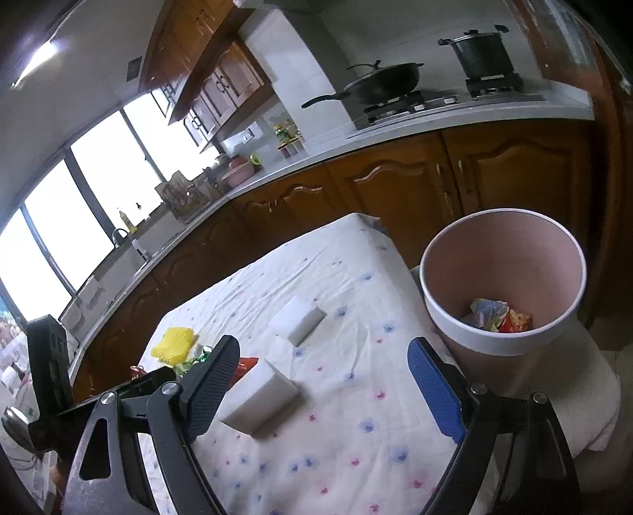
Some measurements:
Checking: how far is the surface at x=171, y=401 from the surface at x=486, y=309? It comes to 0.400 metres.
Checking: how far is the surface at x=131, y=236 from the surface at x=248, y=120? It comes to 1.321 metres.
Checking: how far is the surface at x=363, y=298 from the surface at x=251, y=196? It comes to 1.253 metres.
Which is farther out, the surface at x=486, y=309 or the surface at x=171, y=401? I'd go with the surface at x=486, y=309.
